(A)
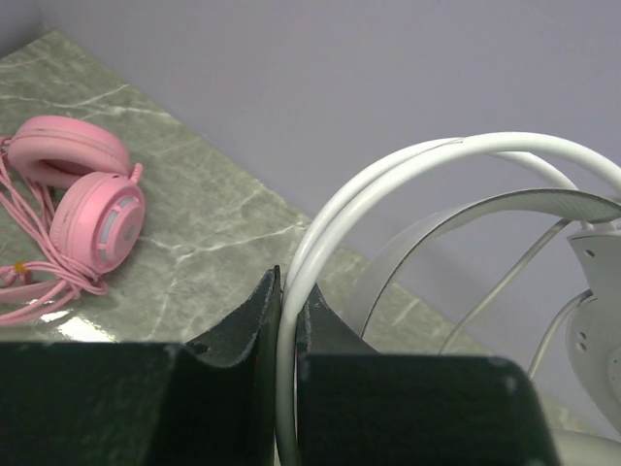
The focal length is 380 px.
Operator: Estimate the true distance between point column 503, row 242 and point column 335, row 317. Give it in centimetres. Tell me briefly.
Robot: I'd say 38.7 centimetres.
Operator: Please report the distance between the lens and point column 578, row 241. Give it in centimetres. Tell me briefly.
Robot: Around 18.1 centimetres.
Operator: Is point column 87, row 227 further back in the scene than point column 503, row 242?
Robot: no
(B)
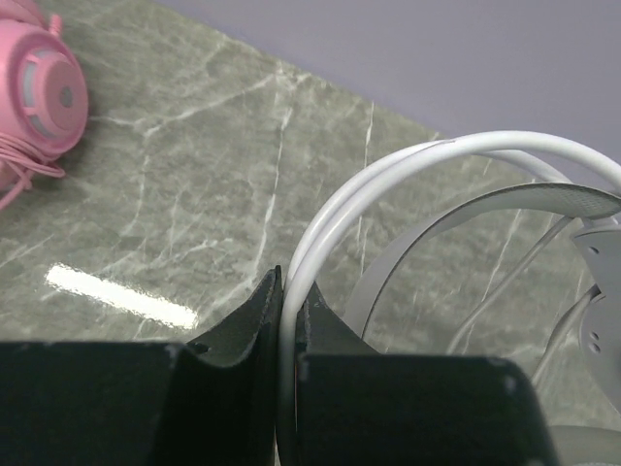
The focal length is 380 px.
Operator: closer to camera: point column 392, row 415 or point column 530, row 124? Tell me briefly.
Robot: Closer: point column 392, row 415
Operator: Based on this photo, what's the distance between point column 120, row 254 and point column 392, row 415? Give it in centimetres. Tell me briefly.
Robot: That's roughly 36.2 centimetres.
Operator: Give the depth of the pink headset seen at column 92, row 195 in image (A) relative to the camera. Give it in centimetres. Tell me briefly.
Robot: It's roughly 34.2 centimetres from the lens.
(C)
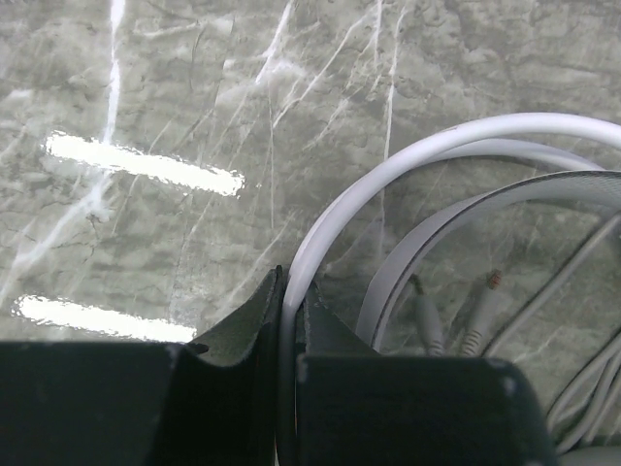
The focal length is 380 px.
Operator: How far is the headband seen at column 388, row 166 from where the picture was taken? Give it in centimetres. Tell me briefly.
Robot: I'd estimate 12.2 centimetres.
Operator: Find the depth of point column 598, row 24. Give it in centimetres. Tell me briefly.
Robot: It's roughly 16.0 centimetres from the lens.
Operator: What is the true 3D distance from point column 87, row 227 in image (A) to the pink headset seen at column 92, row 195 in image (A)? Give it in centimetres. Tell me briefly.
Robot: Somewhere around 3.1 centimetres.
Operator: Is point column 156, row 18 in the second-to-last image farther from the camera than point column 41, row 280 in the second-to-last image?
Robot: yes
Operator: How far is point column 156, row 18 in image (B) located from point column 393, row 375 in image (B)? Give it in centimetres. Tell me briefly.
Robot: Around 50.1 centimetres.
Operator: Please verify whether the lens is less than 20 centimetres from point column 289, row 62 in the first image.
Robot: no
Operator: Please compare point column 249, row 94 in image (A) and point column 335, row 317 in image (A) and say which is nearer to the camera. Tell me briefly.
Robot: Point column 335, row 317 in image (A) is closer.
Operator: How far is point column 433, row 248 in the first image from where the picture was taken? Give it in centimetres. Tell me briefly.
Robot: Close to 48.6 centimetres.
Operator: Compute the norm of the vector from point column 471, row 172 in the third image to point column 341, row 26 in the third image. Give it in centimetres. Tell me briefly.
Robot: About 8.1 centimetres.
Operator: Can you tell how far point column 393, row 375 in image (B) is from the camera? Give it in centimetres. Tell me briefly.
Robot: 3.3 centimetres or so.
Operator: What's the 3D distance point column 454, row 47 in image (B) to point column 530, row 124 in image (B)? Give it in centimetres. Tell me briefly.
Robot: Close to 13.9 centimetres.
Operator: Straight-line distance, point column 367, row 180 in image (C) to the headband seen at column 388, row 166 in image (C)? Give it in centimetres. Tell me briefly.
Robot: Best guess: 0.8 centimetres.
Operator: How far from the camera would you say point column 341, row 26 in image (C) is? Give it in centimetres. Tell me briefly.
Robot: About 15.0 centimetres from the camera.
